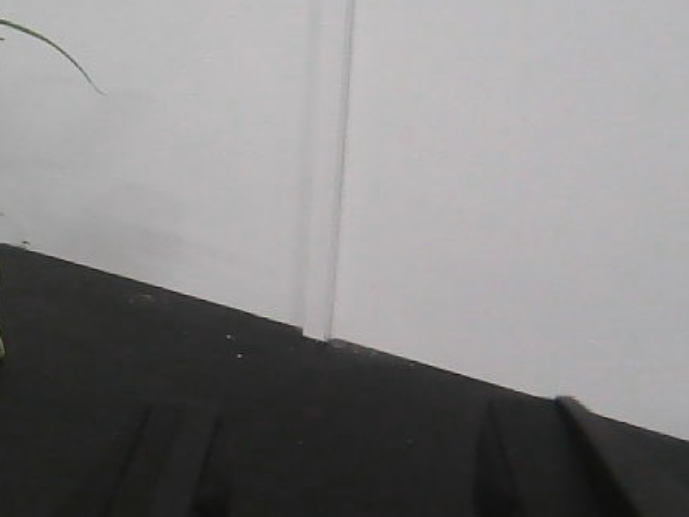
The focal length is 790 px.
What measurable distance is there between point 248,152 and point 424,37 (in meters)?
0.211

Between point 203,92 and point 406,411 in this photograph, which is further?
point 203,92

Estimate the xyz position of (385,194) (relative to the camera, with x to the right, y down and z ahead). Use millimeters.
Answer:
(37, -59, 724)

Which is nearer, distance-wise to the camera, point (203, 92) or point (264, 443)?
point (264, 443)

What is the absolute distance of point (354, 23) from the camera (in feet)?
2.263

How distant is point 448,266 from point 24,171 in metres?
0.513

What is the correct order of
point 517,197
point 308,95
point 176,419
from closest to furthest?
point 176,419, point 517,197, point 308,95

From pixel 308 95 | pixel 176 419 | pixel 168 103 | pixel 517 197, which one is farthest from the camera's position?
pixel 168 103

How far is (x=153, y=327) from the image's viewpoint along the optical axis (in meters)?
0.786

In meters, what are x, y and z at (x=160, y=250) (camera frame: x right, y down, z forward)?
(-0.200, -0.009, 0.864)

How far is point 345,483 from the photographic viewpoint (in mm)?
573

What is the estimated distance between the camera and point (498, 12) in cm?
63.5

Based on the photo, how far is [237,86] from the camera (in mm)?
761

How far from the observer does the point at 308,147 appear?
746 millimetres

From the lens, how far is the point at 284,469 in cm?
58.3

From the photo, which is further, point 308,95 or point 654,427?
point 308,95

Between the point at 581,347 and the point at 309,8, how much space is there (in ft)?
1.248

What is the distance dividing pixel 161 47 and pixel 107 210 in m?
0.199

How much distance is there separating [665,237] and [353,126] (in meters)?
0.282

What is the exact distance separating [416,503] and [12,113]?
0.639m

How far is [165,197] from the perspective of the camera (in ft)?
2.750

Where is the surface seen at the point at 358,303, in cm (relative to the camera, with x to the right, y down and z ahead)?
(1.3, 4.4, 77.0)

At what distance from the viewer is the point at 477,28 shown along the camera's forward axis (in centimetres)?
64.6
